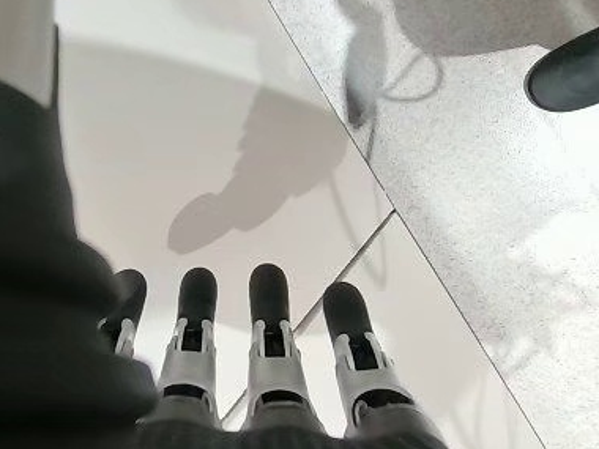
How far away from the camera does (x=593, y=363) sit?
2.000ft

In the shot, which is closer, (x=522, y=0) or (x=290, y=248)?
(x=290, y=248)

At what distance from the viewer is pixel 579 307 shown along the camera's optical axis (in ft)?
1.97

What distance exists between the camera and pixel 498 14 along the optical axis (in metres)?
0.55

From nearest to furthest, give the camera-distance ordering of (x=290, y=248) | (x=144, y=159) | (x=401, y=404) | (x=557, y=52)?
(x=401, y=404) → (x=144, y=159) → (x=290, y=248) → (x=557, y=52)

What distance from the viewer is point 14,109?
2.28 inches

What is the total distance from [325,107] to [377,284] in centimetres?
20.0

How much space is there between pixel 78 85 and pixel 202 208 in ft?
0.28

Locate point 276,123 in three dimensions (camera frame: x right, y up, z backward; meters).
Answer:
(-0.018, 0.079, -0.385)

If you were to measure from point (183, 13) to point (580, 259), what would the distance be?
478mm

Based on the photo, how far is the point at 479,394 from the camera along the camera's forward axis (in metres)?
0.47

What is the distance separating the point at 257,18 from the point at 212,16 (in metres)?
0.10

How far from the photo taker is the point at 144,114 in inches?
9.52

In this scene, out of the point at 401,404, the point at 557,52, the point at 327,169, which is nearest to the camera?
the point at 401,404

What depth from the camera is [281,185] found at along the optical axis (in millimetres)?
342

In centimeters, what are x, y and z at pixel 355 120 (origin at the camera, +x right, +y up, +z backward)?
(6.4, 12.5, -60.6)

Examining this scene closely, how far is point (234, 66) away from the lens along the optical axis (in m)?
0.37

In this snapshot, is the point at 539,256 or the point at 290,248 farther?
the point at 539,256

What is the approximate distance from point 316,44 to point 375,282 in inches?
12.98

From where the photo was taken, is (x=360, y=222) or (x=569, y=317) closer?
(x=360, y=222)

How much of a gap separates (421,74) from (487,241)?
0.651ft

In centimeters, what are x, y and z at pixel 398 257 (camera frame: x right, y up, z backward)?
(8.3, -2.8, -46.5)

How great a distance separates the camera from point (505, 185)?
585mm
